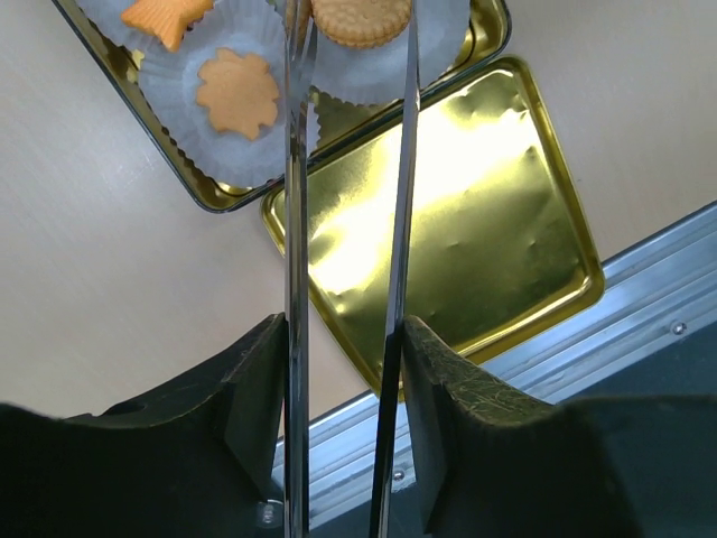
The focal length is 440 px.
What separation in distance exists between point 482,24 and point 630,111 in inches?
4.78

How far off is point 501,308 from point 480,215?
71 mm

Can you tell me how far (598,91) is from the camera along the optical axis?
263mm

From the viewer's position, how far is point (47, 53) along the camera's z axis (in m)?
0.23

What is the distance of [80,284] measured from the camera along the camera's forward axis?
274 mm

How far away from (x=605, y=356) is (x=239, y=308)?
27.5 cm

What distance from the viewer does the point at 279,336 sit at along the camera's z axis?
0.14 m

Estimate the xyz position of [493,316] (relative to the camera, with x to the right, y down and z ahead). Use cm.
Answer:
(9.3, 2.9, 31.0)

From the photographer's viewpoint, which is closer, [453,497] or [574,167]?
[453,497]

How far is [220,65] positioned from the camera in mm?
222

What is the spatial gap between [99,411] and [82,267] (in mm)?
108

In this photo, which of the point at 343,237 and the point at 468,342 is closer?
the point at 343,237

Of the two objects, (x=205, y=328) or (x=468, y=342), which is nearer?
(x=205, y=328)

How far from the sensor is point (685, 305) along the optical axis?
325mm

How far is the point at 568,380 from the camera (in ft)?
1.11

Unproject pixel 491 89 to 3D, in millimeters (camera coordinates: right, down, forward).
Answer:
(75, -108, 253)

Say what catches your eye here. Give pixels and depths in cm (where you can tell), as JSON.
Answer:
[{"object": "round tan cookie", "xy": [359, 21]}, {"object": "paper cup", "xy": [437, 39], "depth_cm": 22.9}]

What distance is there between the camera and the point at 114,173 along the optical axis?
25.4 centimetres
